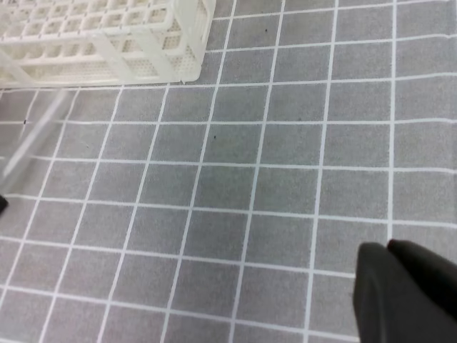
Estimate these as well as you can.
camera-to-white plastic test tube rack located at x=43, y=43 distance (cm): 37.3
